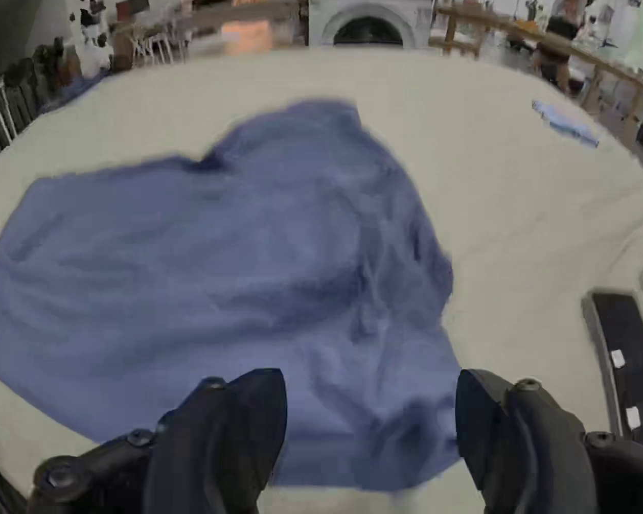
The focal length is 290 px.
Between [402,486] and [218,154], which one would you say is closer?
[402,486]

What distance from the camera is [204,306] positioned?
8.55 inches

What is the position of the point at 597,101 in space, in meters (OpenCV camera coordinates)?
(3.948, -2.311, 2.472)

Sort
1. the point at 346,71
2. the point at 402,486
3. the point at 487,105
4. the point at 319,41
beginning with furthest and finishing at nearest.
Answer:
the point at 319,41
the point at 346,71
the point at 487,105
the point at 402,486

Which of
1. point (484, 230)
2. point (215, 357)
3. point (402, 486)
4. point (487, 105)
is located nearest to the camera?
point (402, 486)

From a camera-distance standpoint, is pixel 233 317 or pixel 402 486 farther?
pixel 233 317

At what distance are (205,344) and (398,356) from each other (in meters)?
0.139

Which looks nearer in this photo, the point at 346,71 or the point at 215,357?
the point at 215,357

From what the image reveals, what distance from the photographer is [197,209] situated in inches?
11.13

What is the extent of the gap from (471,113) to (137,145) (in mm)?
578

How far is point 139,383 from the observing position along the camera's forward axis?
185mm

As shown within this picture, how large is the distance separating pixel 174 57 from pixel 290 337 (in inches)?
194.74

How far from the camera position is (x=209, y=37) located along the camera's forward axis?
282.0 cm

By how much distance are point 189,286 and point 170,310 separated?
0.026 metres

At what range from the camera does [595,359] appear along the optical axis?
6.15 inches

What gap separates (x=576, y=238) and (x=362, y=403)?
0.950ft

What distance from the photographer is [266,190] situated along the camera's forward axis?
0.291m

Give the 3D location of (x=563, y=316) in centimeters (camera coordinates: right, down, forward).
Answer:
(20.4, 5.5, 18.6)

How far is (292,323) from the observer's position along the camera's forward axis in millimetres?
209

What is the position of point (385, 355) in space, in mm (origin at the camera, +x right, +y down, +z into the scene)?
(41, 67, 184)

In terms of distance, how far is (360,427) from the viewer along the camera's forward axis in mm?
161

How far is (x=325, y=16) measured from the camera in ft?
3.455

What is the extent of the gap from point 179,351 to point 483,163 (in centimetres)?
39.1
